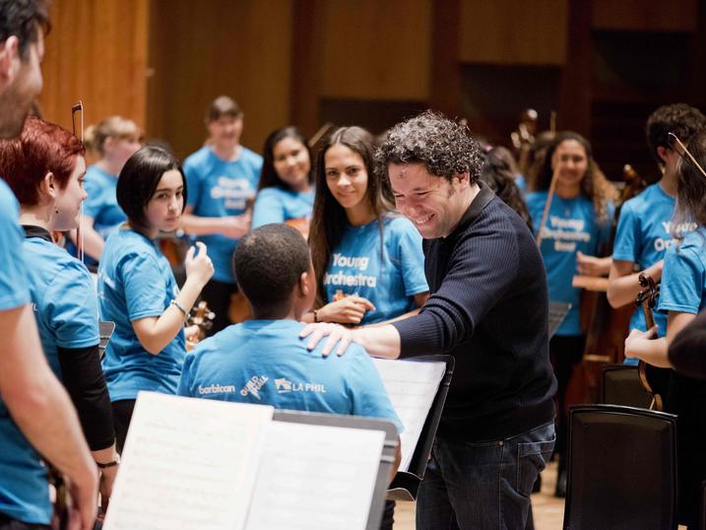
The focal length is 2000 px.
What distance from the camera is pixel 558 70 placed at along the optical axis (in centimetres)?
1802

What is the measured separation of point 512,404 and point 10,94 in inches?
78.8

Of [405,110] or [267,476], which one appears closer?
[267,476]

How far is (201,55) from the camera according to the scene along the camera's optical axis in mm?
17777

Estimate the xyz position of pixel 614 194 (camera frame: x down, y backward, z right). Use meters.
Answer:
(-0.38, -10.87, 1.42)

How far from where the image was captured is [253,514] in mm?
3515

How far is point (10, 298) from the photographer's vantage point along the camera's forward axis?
278cm

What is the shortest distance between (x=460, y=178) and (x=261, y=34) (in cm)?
1324

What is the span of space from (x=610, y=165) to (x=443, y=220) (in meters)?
13.6

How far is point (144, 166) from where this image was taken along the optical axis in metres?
5.95

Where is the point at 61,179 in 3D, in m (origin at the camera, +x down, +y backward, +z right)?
(-0.19, -4.40, -0.64)

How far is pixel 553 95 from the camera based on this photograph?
18.1 metres

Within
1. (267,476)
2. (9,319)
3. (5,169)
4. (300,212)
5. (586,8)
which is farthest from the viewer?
(586,8)

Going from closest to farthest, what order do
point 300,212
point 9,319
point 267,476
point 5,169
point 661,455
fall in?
point 9,319 → point 267,476 → point 5,169 → point 661,455 → point 300,212

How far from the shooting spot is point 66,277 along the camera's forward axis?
13.6 feet

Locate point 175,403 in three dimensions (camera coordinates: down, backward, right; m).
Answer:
(0.25, -3.67, -0.33)

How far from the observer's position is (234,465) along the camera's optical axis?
3508 mm

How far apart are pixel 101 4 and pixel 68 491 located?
9426mm

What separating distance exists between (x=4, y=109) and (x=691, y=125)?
16.6 feet

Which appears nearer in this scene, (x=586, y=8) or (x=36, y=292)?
(x=36, y=292)

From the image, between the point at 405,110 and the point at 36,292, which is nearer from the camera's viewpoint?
the point at 36,292

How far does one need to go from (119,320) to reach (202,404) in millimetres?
2132

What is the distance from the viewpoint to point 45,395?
9.43 ft
